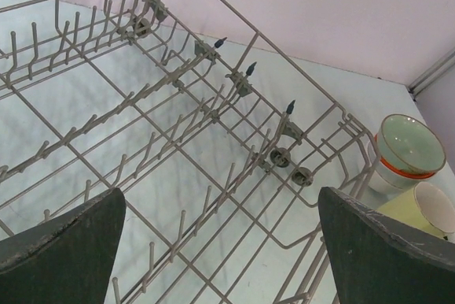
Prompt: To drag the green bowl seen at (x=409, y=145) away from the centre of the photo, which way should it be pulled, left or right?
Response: right

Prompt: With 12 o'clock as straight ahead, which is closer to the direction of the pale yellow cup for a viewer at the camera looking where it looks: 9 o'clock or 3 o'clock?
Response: 3 o'clock

